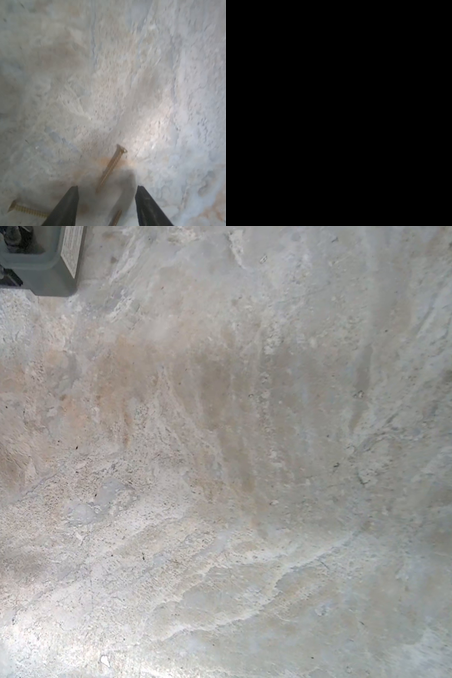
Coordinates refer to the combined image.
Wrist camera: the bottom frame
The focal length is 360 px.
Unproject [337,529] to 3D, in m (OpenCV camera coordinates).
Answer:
(0.058, 0.044, 0.241)

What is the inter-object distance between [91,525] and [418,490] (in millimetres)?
188

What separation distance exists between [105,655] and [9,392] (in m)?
0.191

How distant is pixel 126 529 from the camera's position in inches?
9.19

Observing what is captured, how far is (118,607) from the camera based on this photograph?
0.226 metres

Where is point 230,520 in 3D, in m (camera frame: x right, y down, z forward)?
(0.001, 0.041, 0.238)

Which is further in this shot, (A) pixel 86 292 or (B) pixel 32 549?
(A) pixel 86 292

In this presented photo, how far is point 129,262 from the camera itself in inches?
10.12

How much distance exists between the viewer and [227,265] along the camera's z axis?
0.259 m

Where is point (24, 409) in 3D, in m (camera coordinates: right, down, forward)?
(-0.145, -0.031, 0.240)

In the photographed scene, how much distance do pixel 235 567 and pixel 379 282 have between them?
171 millimetres

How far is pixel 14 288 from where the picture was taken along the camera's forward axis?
251 millimetres

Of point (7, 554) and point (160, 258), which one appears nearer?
point (7, 554)

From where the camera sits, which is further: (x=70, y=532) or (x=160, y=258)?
(x=160, y=258)

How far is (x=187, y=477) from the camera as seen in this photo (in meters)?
0.240

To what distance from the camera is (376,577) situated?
0.782 ft

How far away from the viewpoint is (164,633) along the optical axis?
0.743ft

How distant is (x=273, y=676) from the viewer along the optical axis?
8.95 inches

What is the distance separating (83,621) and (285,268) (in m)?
0.246

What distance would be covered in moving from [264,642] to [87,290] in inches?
9.72

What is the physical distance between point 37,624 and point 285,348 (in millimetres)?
235
